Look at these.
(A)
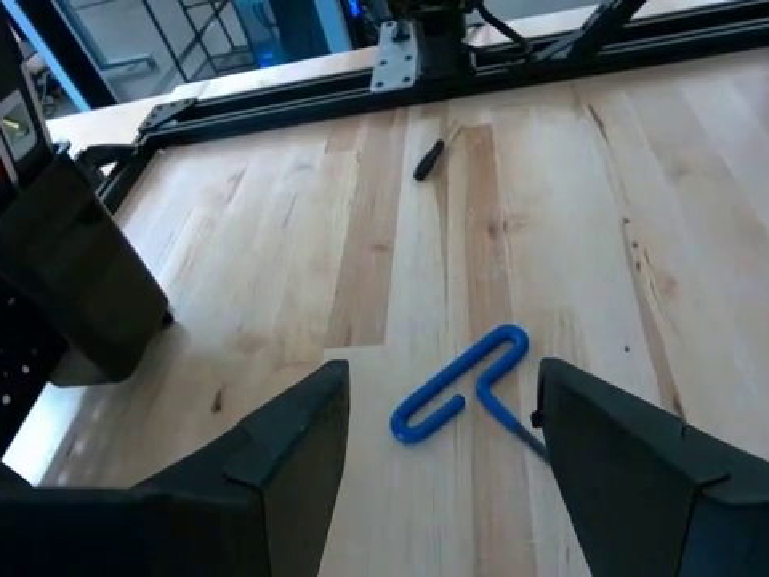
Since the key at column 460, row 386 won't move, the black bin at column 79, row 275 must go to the right in the image to meet it.
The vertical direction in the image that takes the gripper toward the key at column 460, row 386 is down.
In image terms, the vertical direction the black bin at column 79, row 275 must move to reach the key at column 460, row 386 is down.
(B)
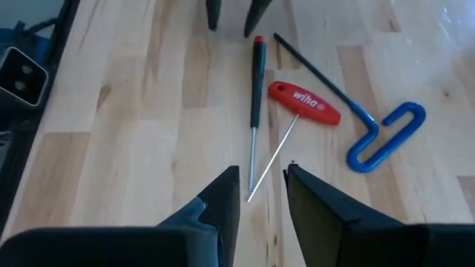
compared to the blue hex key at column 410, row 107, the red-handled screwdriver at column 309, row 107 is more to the left in this shot.
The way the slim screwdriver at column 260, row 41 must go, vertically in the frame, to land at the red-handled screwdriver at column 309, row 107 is down.
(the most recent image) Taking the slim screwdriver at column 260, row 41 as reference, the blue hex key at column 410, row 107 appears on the right side in the photo.
